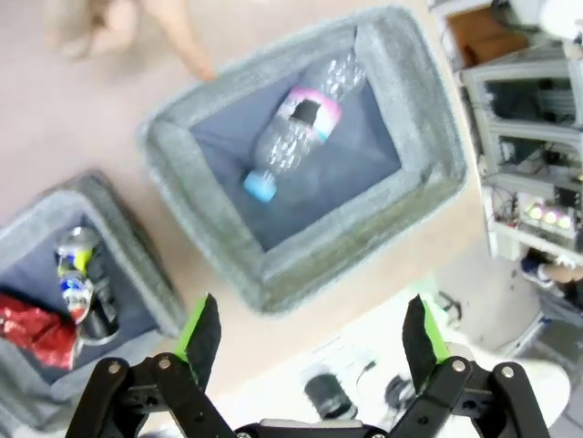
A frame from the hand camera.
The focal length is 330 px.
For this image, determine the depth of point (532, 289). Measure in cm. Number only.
216.9
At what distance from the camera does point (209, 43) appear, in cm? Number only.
29.4
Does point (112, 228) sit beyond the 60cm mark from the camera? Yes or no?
No
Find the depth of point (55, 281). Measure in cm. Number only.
29.8
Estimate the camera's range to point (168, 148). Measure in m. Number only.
0.297
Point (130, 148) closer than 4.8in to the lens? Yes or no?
No
